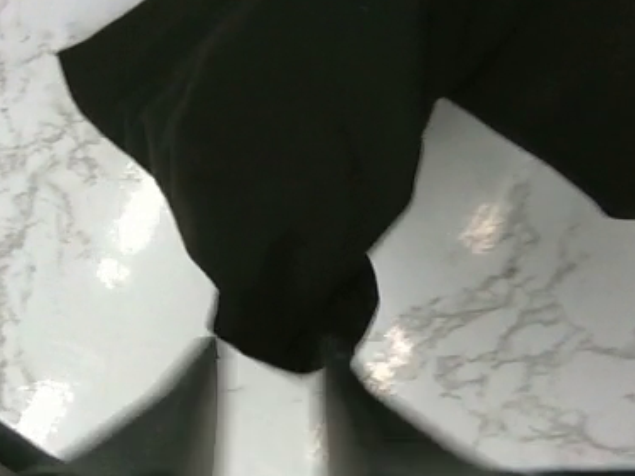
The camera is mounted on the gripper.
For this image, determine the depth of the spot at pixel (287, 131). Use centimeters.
15.4
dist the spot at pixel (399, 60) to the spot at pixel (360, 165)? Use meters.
0.030
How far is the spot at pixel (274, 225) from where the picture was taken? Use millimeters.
155
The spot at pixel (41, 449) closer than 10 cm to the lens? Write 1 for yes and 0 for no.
0
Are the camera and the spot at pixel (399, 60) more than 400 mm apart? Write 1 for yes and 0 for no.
0
